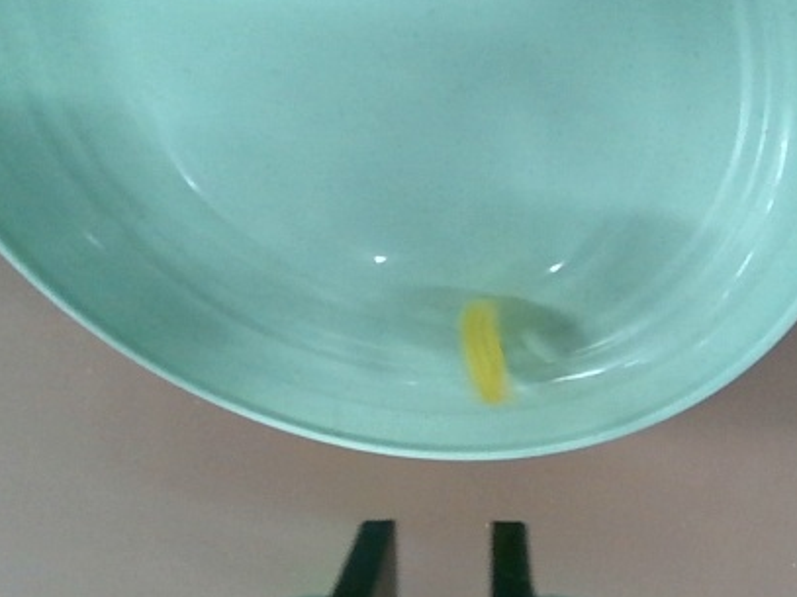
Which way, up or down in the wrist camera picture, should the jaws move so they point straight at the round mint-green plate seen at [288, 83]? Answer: up
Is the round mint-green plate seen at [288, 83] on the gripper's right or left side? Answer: left
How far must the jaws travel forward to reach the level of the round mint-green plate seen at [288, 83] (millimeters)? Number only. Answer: 13
